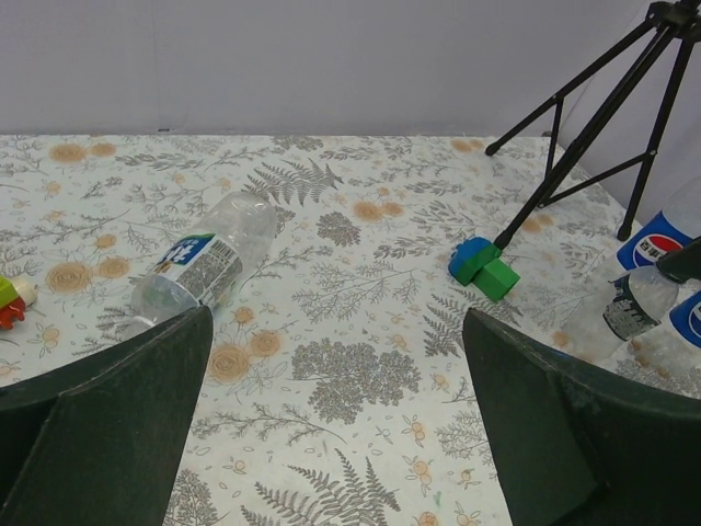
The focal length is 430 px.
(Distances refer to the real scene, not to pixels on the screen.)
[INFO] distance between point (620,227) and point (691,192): 0.235 metres
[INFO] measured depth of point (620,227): 0.685 metres
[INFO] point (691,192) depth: 0.461 metres
